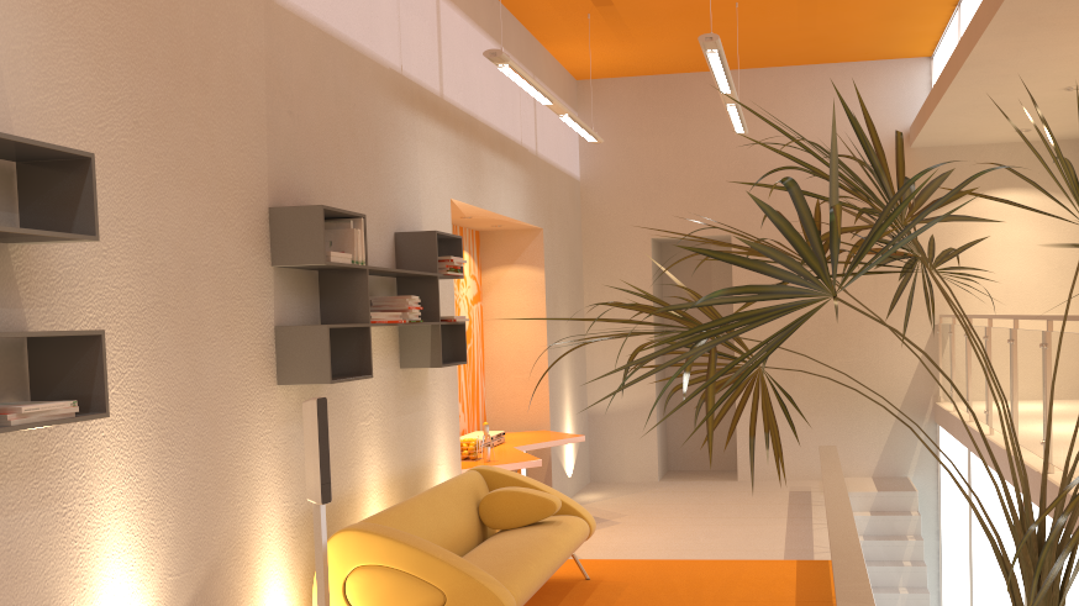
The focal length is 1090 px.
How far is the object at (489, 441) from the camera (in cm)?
789.0
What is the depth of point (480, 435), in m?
8.937
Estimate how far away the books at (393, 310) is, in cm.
590.2
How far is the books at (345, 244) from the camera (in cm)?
526.4
